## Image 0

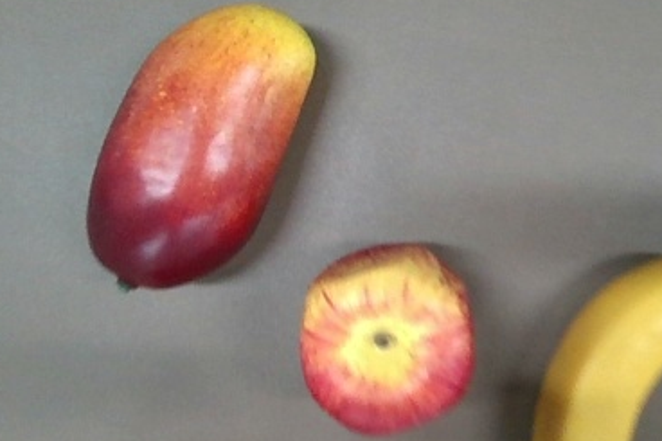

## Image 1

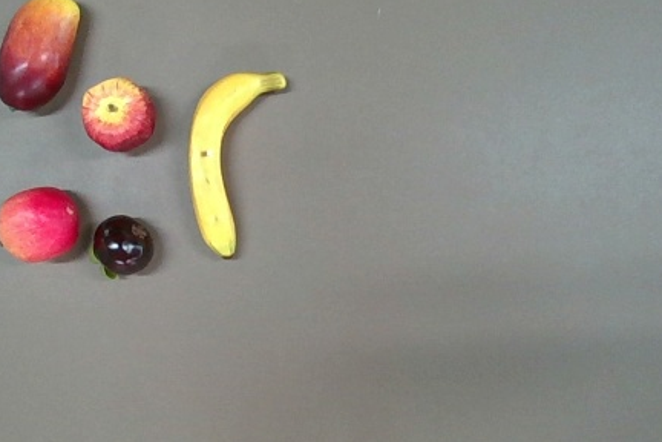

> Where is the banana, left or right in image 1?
left
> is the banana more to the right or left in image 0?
right
